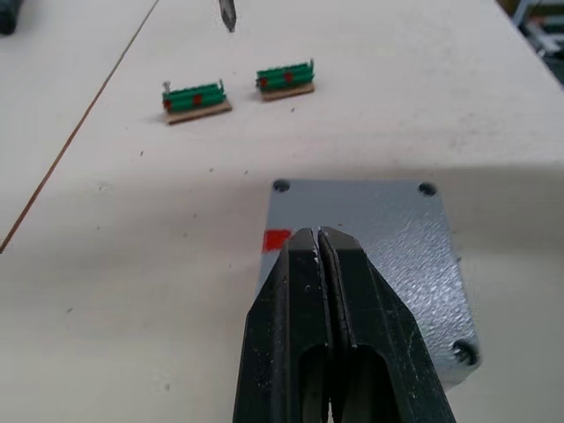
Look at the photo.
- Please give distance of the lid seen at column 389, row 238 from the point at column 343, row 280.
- 6.9 cm
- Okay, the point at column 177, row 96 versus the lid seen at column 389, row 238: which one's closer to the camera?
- the lid seen at column 389, row 238
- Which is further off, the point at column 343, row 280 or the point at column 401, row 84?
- the point at column 401, row 84
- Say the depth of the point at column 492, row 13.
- 38.0 cm
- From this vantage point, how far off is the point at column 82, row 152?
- 26.1 cm
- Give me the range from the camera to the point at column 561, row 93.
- 28.2 cm
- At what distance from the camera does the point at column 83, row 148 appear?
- 26.4 cm
